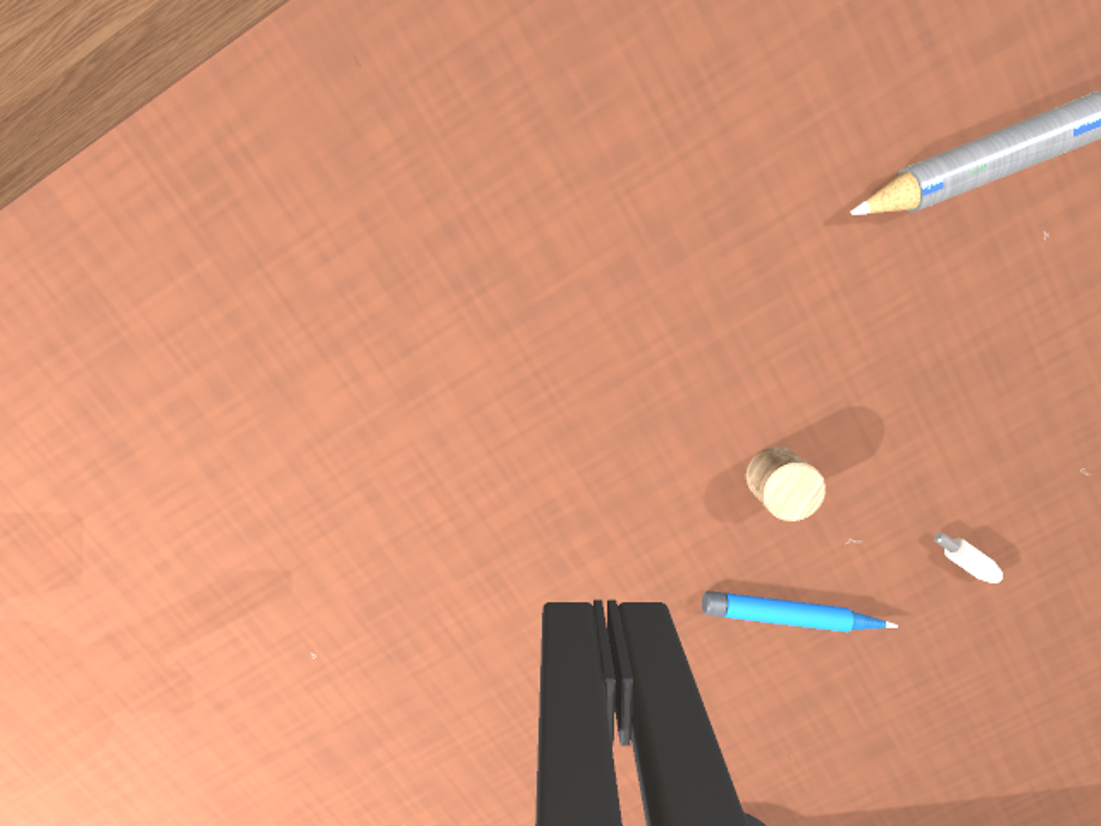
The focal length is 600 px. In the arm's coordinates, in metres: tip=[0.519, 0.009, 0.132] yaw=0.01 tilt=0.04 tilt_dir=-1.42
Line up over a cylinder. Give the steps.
Cylinder: at (785, 484)
Spot straight below the gripper: (571, 415)
Offset right in the image ≈ 0.090 m
Offset up in the image ≈ -0.024 m
Image right, in the arm's axes = (cos(yaw), sin(yaw)) = (cos(0.01), sin(0.01)) = (1.000, 0.010)
Image up, in the arm's axes = (-sin(yaw), cos(yaw)) = (-0.010, 1.000)
Move = offset right × image right + offset up × image up = 0.090 × (1.000, 0.010) + (-0.024) × (-0.010, 1.000) = (0.090, -0.023) m
New position = tip + move = (0.519, 0.009) + (0.090, -0.023) = (0.609, -0.014) m
Length of the move = √(0.090² + (-0.023)²) = 0.093 m
Already lined up (within 0.02 m)? 0.093 ≥ 0.02, so no
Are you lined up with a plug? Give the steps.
Plug: at (969, 558)
Spot straight below the gripper: (571, 415)
Offset right in the image ≈ 0.186 m
Offset up in the image ≈ -0.065 m
Image right, in the arm's axes = (cos(yaw), sin(yaw)) = (cos(0.01), sin(0.01)) = (1.000, 0.010)
Image up, in the arm's axes = (-sin(yaw), cos(yaw)) = (-0.010, 1.000)
Move = offset right × image right + offset up × image up = 0.186 × (1.000, 0.010) + (-0.065) × (-0.010, 1.000) = (0.187, -0.063) m
New position = tip + move = (0.519, 0.009) + (0.187, -0.063) = (0.706, -0.054) m
Length of the move = √(0.187² + (-0.063)²) = 0.197 m
Lined up (within 0.02 m)? 0.197 ≥ 0.02, so no
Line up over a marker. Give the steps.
Marker: at (788, 613)
Spot straight below the gripper: (571, 415)
Offset right in the image ≈ 0.104 m
Offset up in the image ≈ -0.094 m
Image right, in the arm's axes = (cos(yaw), sin(yaw)) = (cos(0.01), sin(0.01)) = (1.000, 0.010)
Image up, in the arm's axes = (-sin(yaw), cos(yaw)) = (-0.010, 1.000)
Move = offset right × image right + offset up × image up = 0.104 × (1.000, 0.010) + (-0.094) × (-0.010, 1.000) = (0.105, -0.093) m
New position = tip + move = (0.519, 0.009) + (0.105, -0.093) = (0.624, -0.084) m
Length of the move = √(0.105² + (-0.093)²) = 0.140 m
Already lined up (within 0.02 m)? 0.140 ≥ 0.02, so no
